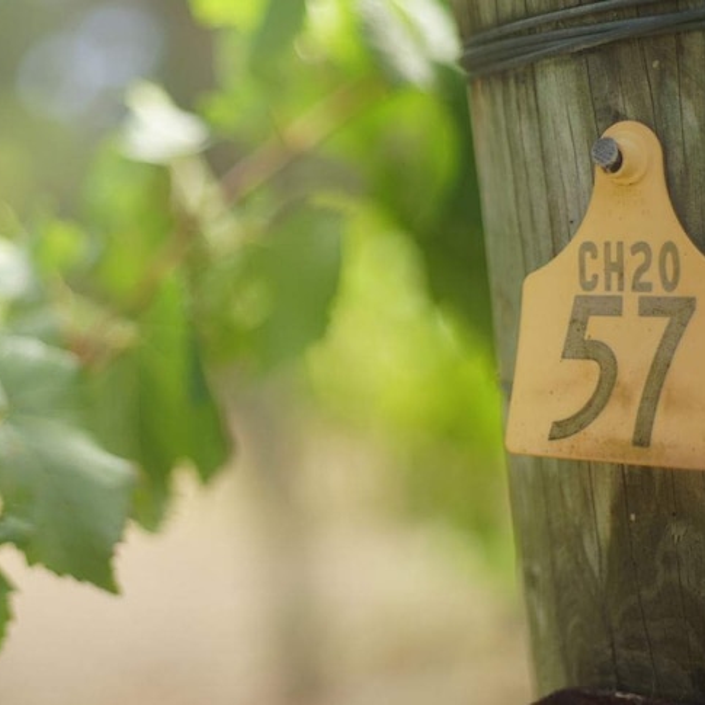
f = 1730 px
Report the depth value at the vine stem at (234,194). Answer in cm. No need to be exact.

78 centimetres.

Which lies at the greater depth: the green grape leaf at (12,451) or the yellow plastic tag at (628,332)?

The green grape leaf.

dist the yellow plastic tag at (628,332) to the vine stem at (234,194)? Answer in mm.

318 millimetres.

